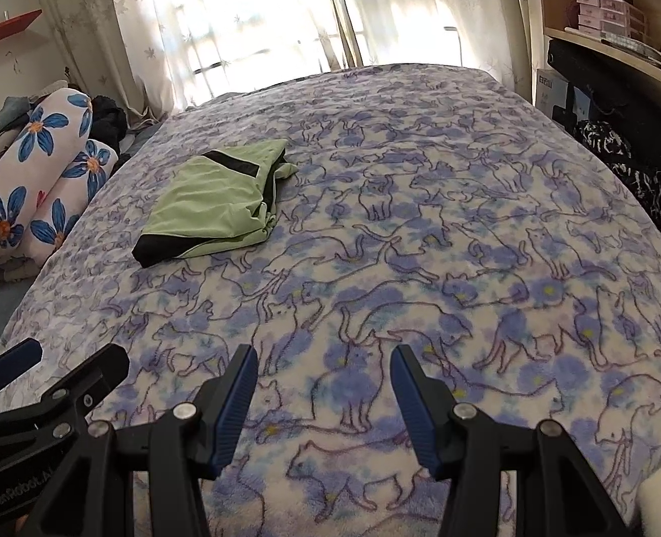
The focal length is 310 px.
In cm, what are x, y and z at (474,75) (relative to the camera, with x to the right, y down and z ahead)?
(52.5, -69.6, 86.9)

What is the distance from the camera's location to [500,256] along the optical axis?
14.56 inches

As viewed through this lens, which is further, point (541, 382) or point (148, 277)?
point (148, 277)

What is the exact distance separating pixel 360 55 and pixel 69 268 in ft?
4.540

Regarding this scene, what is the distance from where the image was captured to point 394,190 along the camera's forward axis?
0.510m

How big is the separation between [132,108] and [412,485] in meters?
1.758

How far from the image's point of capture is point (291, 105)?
0.898m

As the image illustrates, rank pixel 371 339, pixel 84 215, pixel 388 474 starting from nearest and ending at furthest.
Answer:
pixel 388 474 → pixel 371 339 → pixel 84 215

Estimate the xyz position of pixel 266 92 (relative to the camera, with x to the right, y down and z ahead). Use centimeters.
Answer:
(-27.0, -75.8, 115.5)

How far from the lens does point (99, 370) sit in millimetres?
103

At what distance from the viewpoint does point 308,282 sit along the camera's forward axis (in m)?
0.400

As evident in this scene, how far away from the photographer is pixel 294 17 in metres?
1.030

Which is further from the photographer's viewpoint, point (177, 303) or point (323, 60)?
point (323, 60)

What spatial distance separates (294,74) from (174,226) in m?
1.152

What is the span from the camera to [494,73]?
1.006 meters

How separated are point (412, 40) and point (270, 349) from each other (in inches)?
55.70

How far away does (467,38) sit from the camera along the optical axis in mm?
995

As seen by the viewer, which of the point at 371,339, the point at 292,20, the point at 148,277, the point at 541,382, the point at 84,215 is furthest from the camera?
the point at 292,20

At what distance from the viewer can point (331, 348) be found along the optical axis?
0.325 meters

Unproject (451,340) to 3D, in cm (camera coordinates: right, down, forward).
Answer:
(12.8, 7.6, 30.3)

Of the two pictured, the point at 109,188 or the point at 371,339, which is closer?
the point at 371,339

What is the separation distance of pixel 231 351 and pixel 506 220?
16.75 inches

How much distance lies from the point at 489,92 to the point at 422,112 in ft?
0.883
